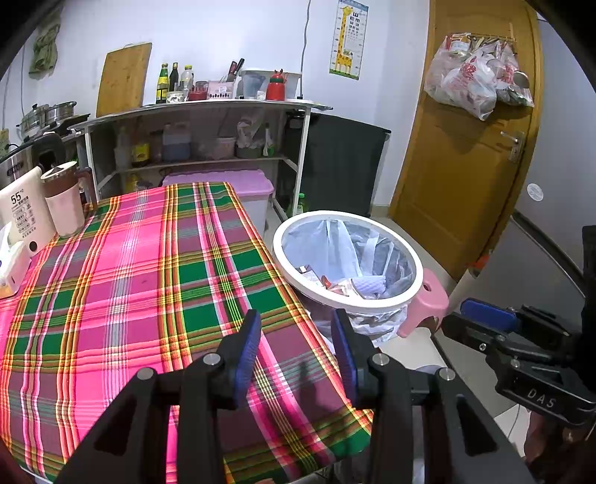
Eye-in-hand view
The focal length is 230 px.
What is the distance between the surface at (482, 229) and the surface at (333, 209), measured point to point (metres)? 0.995 metres
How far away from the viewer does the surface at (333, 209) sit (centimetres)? 155.1 centimetres
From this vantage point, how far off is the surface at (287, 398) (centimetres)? 16.7 centimetres
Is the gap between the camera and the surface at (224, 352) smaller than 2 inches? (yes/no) No
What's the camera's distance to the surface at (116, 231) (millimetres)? 319 millimetres
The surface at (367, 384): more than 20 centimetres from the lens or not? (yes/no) No
